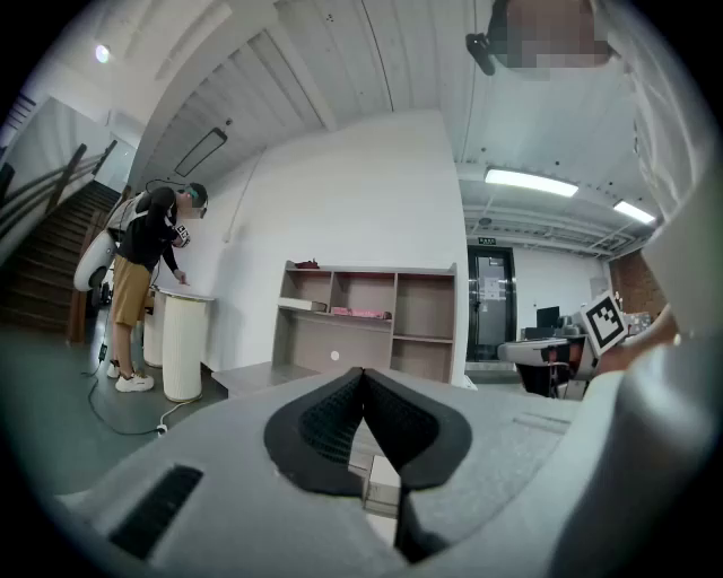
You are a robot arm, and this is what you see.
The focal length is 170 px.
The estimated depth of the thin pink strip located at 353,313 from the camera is 73.7 centimeters.
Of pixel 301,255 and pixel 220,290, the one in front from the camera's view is pixel 301,255.
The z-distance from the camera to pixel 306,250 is 108.5 centimeters.
